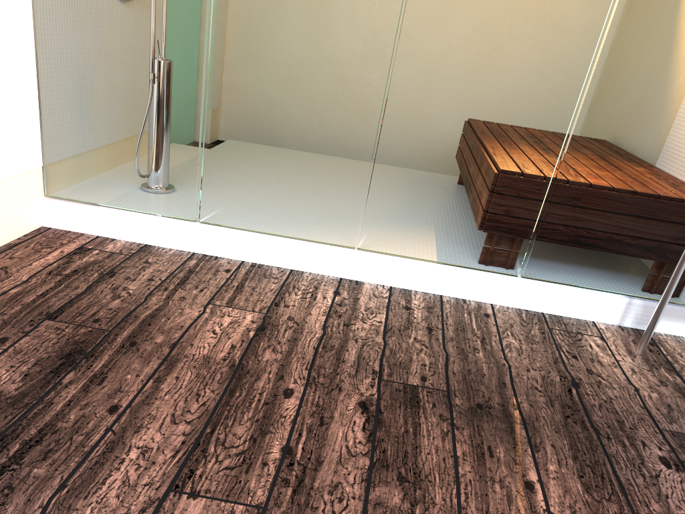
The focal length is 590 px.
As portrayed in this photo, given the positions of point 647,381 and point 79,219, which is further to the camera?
point 79,219

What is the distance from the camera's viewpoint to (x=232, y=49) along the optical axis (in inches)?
86.6

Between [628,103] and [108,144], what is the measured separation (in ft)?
6.53

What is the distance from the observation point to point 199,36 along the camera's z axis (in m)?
2.20

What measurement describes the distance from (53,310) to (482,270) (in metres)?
1.62

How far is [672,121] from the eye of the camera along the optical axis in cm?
212

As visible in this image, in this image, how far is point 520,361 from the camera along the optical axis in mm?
2051

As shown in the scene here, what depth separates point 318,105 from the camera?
88.3 inches

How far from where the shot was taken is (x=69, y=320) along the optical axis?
1.87 m

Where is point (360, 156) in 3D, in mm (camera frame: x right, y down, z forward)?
(69, -480, 2301)

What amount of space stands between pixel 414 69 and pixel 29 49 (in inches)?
57.4

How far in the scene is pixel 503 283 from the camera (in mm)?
2428

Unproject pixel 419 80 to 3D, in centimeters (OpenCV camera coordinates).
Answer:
(28, -73, 217)

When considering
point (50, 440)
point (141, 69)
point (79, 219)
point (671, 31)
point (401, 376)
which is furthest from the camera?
point (79, 219)

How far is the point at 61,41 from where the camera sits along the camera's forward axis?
7.41 ft

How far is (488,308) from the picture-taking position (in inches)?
95.4

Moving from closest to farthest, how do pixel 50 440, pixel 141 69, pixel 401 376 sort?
pixel 50 440 < pixel 401 376 < pixel 141 69

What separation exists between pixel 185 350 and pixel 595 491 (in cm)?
120

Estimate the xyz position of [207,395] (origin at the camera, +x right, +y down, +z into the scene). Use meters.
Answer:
(-0.37, 0.31, 1.62)

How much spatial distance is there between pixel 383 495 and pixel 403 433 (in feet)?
0.80

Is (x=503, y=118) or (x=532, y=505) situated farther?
(x=503, y=118)

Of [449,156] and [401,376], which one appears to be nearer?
[401,376]

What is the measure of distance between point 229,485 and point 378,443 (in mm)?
407
